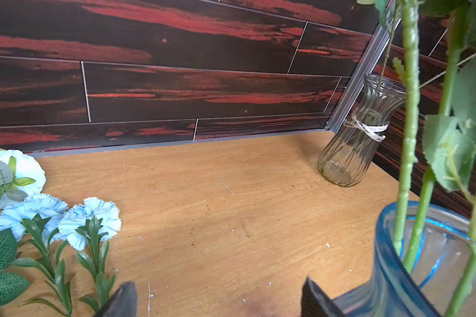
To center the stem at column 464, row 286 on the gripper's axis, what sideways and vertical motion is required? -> To center the stem at column 464, row 286 on the tool axis, the gripper moves 15.0 centimetres right and 3.6 centimetres down.
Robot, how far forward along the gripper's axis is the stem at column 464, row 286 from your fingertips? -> The remaining forward travel before the fingers are even with the stem at column 464, row 286 is 2.8 centimetres.
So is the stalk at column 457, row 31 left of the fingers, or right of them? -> The stalk at column 457, row 31 is positioned to the gripper's right.
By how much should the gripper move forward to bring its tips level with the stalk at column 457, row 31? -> In the pointing direction, the distance still to close between the jaws and the stalk at column 457, row 31 is 7.8 centimetres.
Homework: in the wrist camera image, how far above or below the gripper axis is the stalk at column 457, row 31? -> The gripper's vertical error to the stalk at column 457, row 31, expressed in its own frame, is 9.1 centimetres up.
